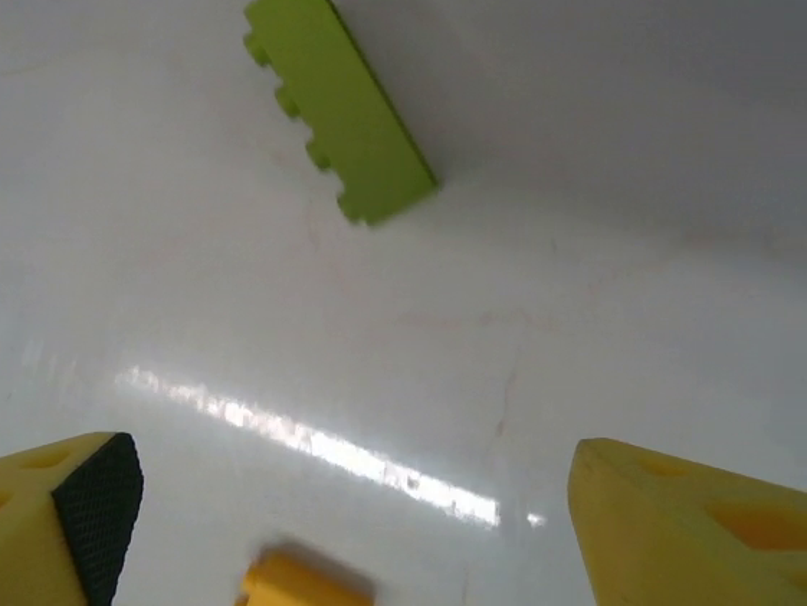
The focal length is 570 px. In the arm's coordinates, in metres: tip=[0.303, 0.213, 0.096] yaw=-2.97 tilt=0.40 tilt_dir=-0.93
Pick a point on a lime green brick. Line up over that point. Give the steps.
Lime green brick: at (299, 36)
Spot straight below the gripper: (401, 342)
Offset right in the picture ≈ -0.022 m
Offset up in the picture ≈ 0.082 m
Picture right, in the arm's axes = (cos(yaw), sin(yaw)) = (cos(-2.97), sin(-2.97)) = (-0.985, -0.171)
Picture up, in the arm's axes = (-sin(yaw), cos(yaw)) = (0.171, -0.985)
Move = offset right * picture right + offset up * picture up = -0.022 * (-0.985, -0.171) + 0.082 * (0.171, -0.985) = (0.036, -0.077) m
Goal = tip + move = (0.303, 0.213) + (0.036, -0.077) = (0.339, 0.136) m
Distance to move = sqrt(0.036^2 + (-0.077)^2) = 0.085 m
Lined up to begin with (within 0.02 m)? 0.085 >= 0.02, so no
